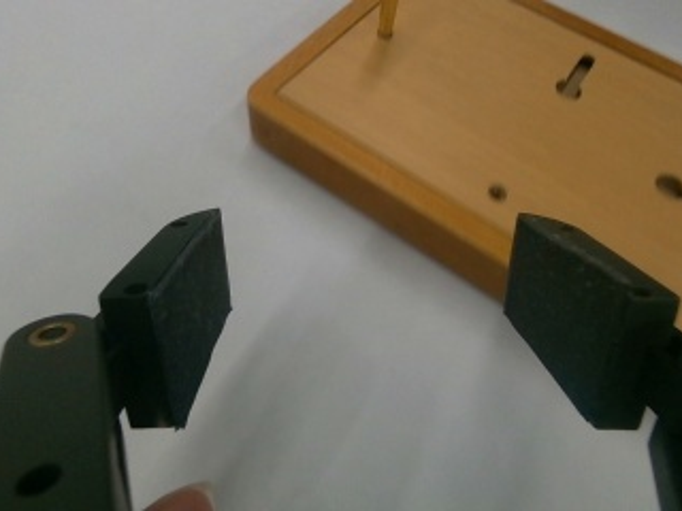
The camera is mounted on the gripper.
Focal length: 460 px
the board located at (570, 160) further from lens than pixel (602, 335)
yes
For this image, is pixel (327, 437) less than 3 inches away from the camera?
no
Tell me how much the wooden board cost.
The photo doesn't show what the wooden board cost, so I can't tell.
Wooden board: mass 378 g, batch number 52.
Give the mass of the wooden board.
378 g
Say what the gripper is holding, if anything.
Nothing
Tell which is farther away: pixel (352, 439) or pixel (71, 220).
pixel (71, 220)
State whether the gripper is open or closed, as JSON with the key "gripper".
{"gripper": "open"}
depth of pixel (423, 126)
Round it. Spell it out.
six inches
